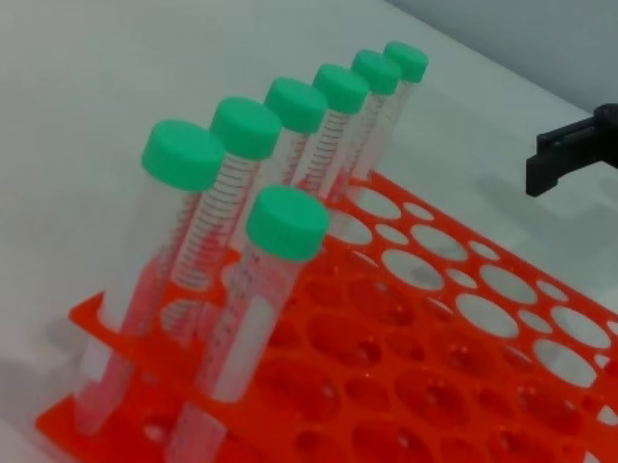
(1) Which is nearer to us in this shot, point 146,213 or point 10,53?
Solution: Point 146,213 is nearer.
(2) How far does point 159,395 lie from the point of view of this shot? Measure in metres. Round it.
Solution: Point 159,395 sits about 0.30 m away.
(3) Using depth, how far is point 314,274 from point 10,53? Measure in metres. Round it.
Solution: Roughly 0.26 m in a straight line.
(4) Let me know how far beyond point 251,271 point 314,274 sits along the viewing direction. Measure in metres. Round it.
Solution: 0.11 m.
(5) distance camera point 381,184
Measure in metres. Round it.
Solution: Depth: 0.42 m.
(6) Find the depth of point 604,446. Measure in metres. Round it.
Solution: 0.33 m, roughly.
